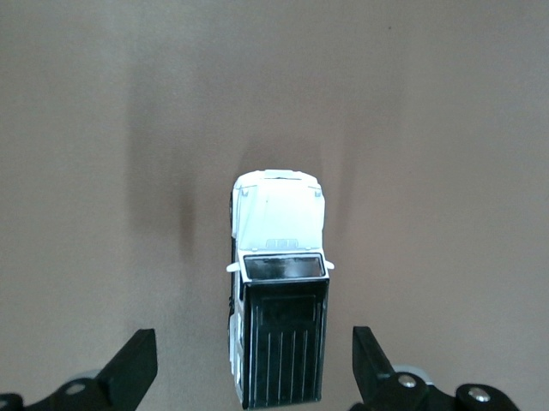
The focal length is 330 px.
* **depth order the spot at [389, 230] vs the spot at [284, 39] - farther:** the spot at [389, 230]
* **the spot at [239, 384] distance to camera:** 18 centimetres
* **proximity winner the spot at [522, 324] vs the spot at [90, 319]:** the spot at [90, 319]
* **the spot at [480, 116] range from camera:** 22 centimetres
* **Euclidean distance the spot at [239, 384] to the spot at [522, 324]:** 23 centimetres
